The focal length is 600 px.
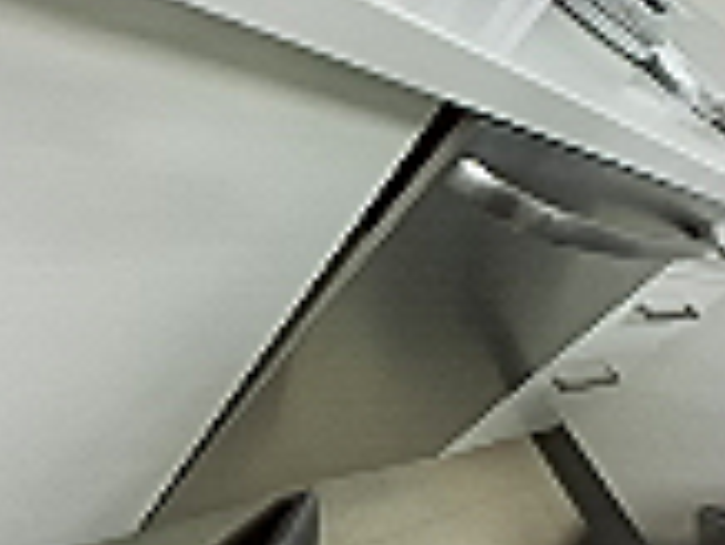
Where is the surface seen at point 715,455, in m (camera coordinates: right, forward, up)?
(0.786, 1.309, -0.409)

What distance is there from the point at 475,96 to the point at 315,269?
0.717ft

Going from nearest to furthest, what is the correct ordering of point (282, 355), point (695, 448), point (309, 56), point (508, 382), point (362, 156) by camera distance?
point (309, 56)
point (362, 156)
point (282, 355)
point (508, 382)
point (695, 448)

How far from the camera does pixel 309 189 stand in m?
0.469

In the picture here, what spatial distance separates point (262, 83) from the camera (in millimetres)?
376

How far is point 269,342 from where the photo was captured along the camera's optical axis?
0.626m

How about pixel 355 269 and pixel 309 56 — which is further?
pixel 355 269

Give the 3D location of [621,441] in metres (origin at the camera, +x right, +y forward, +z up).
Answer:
(0.635, 1.449, -0.415)

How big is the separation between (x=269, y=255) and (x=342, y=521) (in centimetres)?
79.7

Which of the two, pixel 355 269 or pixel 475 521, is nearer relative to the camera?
pixel 355 269

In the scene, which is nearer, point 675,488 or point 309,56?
point 309,56

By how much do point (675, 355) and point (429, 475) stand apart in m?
0.635

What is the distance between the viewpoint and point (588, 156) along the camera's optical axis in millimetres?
555

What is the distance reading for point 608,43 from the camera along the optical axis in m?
1.070

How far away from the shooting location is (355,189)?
49.0 centimetres

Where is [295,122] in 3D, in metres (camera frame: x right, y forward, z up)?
(-0.045, 0.414, 0.103)

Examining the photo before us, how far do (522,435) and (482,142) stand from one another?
3.930 ft

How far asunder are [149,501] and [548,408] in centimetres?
92.8

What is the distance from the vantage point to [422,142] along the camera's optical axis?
48.5cm

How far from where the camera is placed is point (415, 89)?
42.9 centimetres

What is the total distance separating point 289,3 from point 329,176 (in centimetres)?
17.2

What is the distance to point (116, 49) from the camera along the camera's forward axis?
1.064ft

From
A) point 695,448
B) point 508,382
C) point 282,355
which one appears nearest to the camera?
point 282,355
